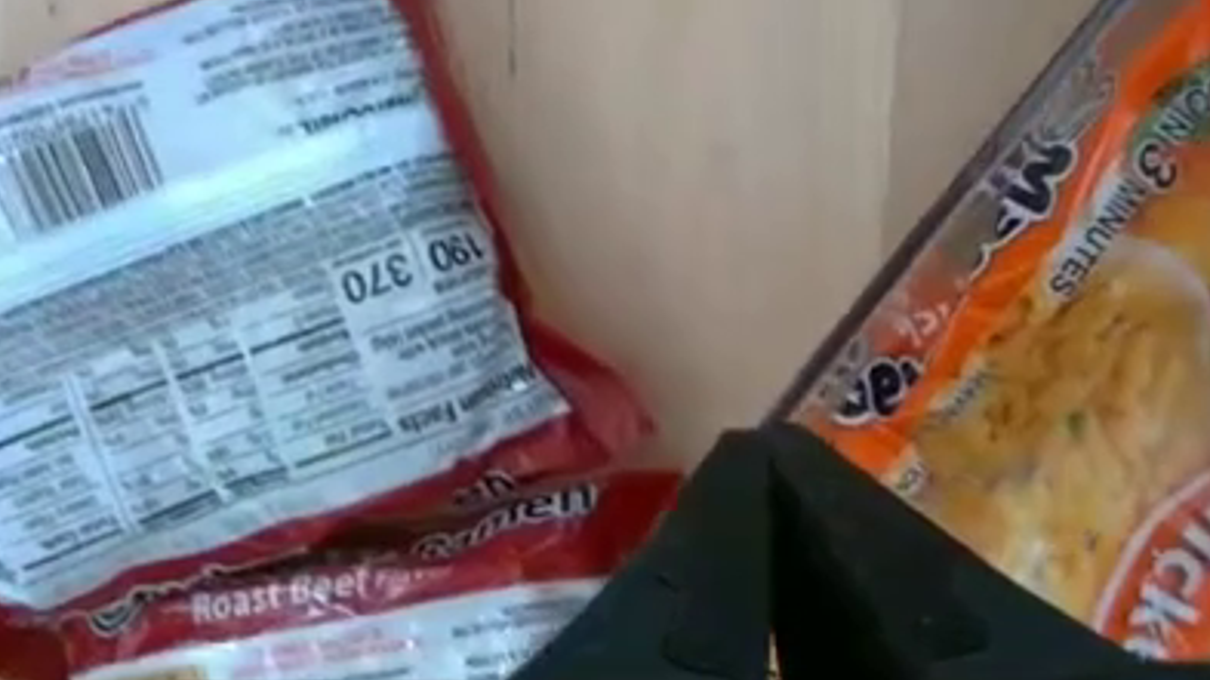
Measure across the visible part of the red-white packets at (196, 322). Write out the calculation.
Actual size ≈ 9.0 cm
Edges: (80, 40), (292, 552)
Size in pixels = √((292 − 80)² + (552 − 40)²) = 554 px
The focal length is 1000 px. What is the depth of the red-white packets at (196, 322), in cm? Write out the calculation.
Distance from the camera = focal length × actual size ÷ size in pixels = 1000 × 9.0 ÷ 554 = 16.2 cm
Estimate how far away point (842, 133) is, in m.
0.174
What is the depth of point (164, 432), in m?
0.161
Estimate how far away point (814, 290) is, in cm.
17.8
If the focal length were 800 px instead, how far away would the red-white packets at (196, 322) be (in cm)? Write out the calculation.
Distance from the camera = focal length × actual size ÷ size in pixels = 800 × 9.0 ÷ 554 = 13.0 cm
